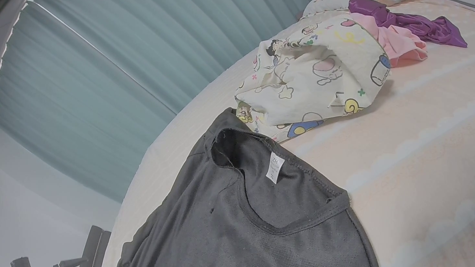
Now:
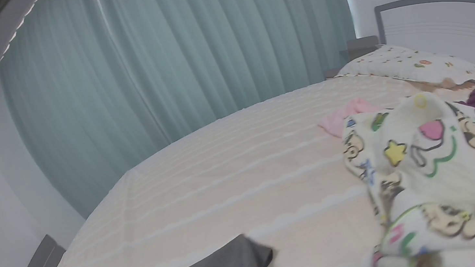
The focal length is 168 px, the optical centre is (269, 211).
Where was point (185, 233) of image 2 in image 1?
[194, 145]
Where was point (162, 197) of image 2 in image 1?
[180, 141]
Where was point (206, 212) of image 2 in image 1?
[203, 133]
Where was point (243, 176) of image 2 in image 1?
[219, 112]
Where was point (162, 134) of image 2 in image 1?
[168, 111]
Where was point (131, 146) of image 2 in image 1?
[145, 128]
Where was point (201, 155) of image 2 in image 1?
[199, 111]
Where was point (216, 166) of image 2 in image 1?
[208, 113]
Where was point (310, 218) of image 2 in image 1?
hidden
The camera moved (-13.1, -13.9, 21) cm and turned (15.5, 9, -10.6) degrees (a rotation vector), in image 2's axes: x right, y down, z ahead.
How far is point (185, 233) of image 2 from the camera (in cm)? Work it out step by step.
Match in image 1: (194, 145)
Lens distortion: too large to triangulate
Estimated depth ~ 21.8 cm
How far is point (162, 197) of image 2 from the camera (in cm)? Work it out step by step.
Match in image 1: (180, 141)
Lens distortion: too large to triangulate
Estimated depth ~ 33.7 cm
